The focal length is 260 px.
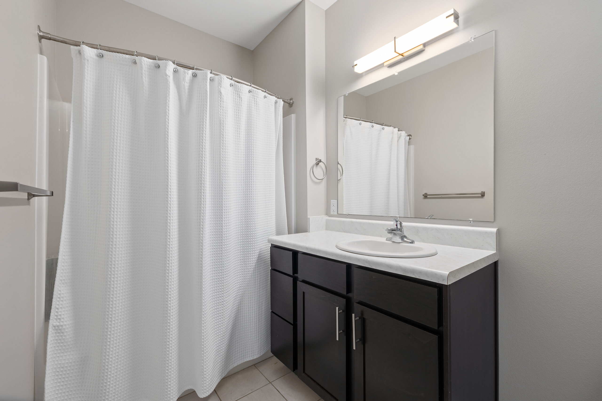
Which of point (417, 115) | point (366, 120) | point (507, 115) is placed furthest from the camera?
point (366, 120)

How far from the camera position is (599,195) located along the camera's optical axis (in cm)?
96

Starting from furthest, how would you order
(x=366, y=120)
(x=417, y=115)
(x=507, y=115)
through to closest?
1. (x=366, y=120)
2. (x=417, y=115)
3. (x=507, y=115)

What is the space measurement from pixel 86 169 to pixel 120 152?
6.6 inches

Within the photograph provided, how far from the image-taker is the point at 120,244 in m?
1.32

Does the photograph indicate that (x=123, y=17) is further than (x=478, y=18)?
Yes

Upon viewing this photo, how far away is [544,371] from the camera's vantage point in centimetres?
108

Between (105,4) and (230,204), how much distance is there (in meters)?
1.72

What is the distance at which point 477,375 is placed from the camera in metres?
1.04

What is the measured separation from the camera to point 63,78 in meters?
1.68

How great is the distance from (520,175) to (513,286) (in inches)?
19.5

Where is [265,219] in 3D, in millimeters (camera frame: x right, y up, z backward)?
(-253, -139, -1851)

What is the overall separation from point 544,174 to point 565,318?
58cm

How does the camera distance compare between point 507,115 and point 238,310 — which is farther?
point 238,310

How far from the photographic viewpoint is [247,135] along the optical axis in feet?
5.86

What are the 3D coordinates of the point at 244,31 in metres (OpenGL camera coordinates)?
(-0.50, 1.50, -2.30)

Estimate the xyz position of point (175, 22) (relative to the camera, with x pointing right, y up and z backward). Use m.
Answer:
(-1.05, 1.48, -2.16)

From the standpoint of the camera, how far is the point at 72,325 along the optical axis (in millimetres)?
1245

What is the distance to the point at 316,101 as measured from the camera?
2057mm

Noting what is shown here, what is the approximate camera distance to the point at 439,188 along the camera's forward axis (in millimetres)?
1419

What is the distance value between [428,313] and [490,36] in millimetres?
1286

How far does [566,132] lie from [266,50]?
226 cm

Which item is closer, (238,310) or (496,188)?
(496,188)
